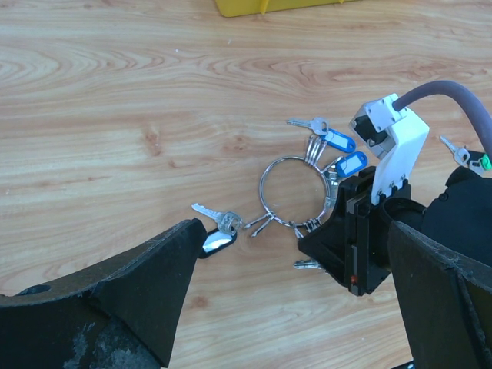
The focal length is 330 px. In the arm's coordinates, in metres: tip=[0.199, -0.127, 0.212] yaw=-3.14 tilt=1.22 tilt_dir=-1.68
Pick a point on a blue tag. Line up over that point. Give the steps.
Blue tag: at (350, 164)
Where the gripper would land: (233, 265)
Offset right in the picture ≈ 0.135 m
Offset up in the picture ≈ 0.125 m
Picture right, in the arm's axes = (cos(yaw), sin(yaw)) = (cos(-3.14), sin(-3.14)) = (-1.000, -0.002)
Picture up, in the arm's axes = (-sin(yaw), cos(yaw)) = (0.002, -1.000)
Move = offset right · picture right + offset up · picture up = 0.135 · (-1.000, -0.002) + 0.125 · (0.002, -1.000) = (-0.135, -0.125) m
Goal = tip + move = (0.199, -0.127) + (-0.135, -0.125) = (0.064, -0.252) m
Length of the move = √((-0.135)² + (-0.125)²) = 0.184 m
Lined up before the move (within 0.02 m)? 0.184 ≥ 0.02, so no
